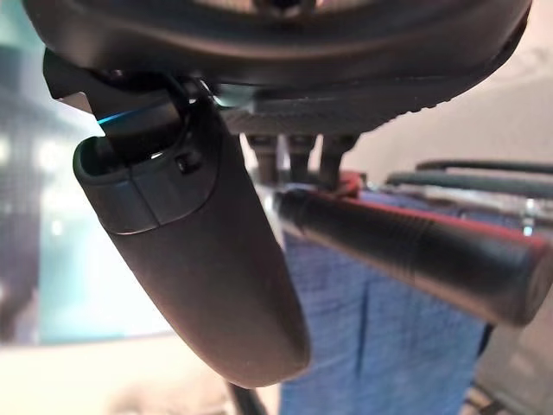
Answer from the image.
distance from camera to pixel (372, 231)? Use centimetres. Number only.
12.9
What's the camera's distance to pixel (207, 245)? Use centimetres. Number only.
6.5
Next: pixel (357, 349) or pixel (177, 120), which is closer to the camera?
pixel (177, 120)
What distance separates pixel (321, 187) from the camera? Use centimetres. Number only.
18.5
